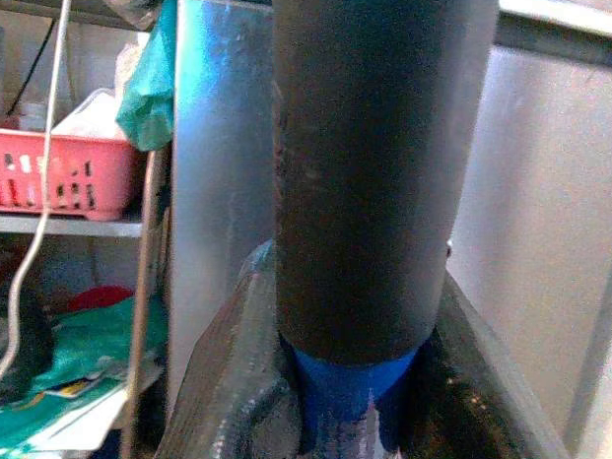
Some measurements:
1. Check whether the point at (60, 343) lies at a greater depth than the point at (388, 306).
Yes.
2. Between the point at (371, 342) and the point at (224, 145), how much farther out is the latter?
About 31.0 cm.
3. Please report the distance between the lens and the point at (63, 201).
About 58.9 cm.
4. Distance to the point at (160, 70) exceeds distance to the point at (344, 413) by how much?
About 34.1 cm.
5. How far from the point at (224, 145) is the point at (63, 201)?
About 36.3 cm.
